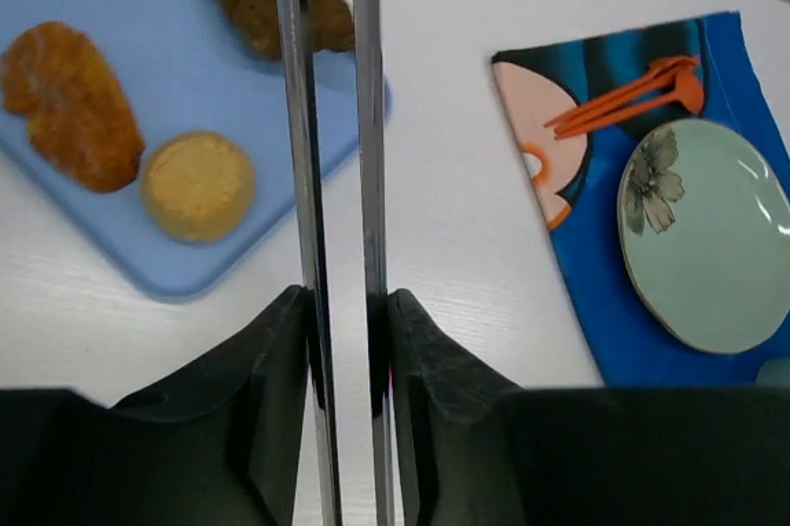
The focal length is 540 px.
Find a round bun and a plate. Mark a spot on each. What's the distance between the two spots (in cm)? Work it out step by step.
Round bun: pixel (198, 179), depth: about 30.6 cm
Plate: pixel (708, 235), depth: about 46.0 cm
Difference across the image: about 39.1 cm
Depth difference = 46.0 - 30.6 = 15.4 cm
Total distance = sqrt(difference across the image^2 + depth difference^2) = sqrt(39.1^2 + 15.4^2) = 42.0 cm
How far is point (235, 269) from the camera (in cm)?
34.2
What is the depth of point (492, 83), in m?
0.426
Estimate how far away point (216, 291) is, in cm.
33.6
